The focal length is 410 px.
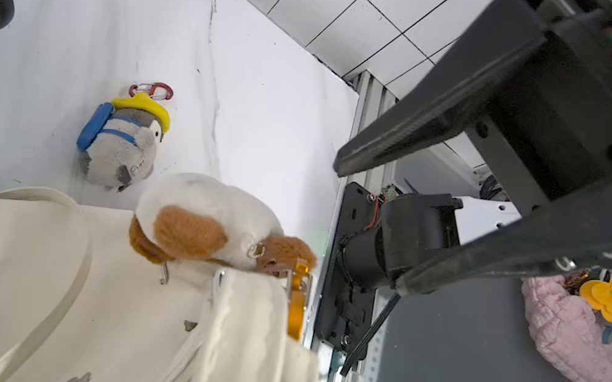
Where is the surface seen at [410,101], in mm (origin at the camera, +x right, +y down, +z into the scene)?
(38, -32, 158)

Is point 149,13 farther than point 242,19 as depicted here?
No

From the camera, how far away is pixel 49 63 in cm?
35.3

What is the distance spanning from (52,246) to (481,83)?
0.294m

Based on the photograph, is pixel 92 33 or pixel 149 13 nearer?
pixel 92 33

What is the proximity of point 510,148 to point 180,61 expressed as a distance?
1.227 feet

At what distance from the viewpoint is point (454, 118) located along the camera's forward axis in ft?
0.578

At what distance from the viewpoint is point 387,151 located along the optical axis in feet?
0.586

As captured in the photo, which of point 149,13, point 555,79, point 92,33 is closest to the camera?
point 555,79

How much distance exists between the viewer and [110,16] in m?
0.406

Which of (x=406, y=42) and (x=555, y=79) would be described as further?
(x=406, y=42)

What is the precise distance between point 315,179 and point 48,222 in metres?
0.317

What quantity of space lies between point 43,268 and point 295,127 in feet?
1.113

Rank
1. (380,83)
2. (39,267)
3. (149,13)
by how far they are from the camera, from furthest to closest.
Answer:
(380,83) → (149,13) → (39,267)

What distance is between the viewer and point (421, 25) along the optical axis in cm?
58.4

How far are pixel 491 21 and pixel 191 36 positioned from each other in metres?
0.396

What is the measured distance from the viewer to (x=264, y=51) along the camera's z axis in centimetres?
54.1

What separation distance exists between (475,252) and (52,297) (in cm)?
26.4

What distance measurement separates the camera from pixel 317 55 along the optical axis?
655 mm

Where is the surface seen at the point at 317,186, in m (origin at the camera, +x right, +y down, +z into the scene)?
(0.012, -0.008, 0.531)

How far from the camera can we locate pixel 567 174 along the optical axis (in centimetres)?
16.6

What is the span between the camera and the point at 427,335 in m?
0.573

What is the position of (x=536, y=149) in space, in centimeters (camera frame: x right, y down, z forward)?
(8.8, -1.6, 17.4)
